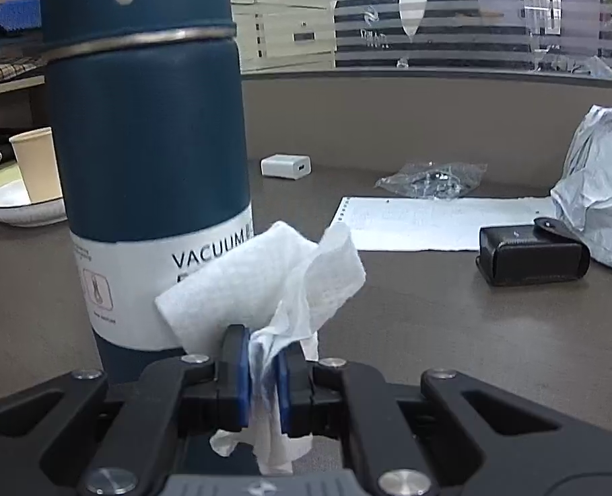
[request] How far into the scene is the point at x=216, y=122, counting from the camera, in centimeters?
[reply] 13.9 cm
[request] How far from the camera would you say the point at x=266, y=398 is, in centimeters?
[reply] 11.5 cm
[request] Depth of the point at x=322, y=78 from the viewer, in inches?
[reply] 24.3 in
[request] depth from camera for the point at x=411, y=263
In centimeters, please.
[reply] 37.6 cm
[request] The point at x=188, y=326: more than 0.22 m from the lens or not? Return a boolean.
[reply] False
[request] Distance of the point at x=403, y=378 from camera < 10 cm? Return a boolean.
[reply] False
